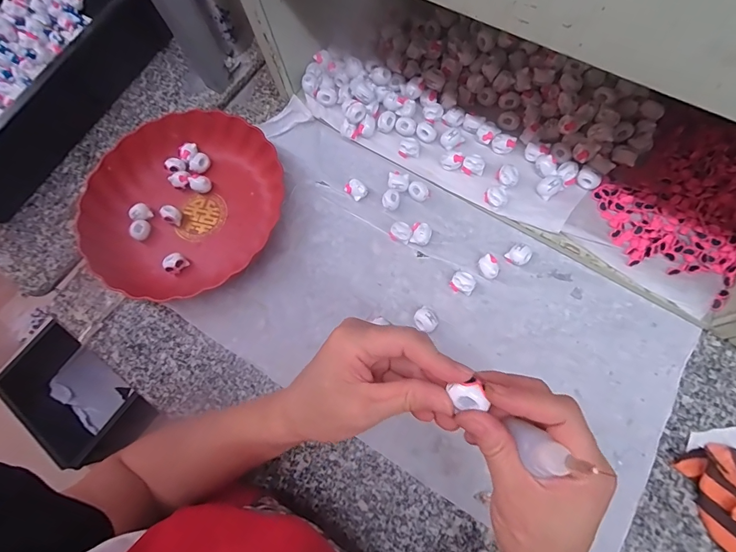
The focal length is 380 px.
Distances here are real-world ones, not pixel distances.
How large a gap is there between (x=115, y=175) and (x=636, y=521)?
2.235 ft

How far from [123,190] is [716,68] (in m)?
0.572

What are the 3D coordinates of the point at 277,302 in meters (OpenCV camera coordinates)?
(-0.107, 0.032, 0.453)

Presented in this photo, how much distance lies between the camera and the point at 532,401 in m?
0.211

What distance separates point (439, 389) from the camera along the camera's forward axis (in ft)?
0.741

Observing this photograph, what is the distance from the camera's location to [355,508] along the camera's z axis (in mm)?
380

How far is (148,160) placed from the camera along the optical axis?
50.2 cm

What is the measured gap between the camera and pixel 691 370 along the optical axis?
0.389 m

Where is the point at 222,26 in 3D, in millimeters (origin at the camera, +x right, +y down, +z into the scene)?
(-200, -342, 521)

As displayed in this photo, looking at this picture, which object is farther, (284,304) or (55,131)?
(55,131)

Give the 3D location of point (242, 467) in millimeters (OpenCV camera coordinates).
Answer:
(-95, 144, 290)

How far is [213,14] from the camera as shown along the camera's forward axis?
505mm

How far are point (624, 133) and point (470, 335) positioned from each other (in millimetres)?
291

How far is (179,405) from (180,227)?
0.218 meters

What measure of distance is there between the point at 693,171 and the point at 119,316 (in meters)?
0.680

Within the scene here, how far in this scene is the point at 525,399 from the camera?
212mm

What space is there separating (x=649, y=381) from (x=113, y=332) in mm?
597

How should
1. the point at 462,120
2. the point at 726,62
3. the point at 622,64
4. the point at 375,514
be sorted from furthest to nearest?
the point at 462,120, the point at 375,514, the point at 622,64, the point at 726,62

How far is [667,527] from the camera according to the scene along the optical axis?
35.1cm

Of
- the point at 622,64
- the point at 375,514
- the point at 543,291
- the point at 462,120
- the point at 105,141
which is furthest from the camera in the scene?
the point at 105,141

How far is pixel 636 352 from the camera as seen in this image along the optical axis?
398 millimetres

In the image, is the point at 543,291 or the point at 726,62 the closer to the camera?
the point at 726,62
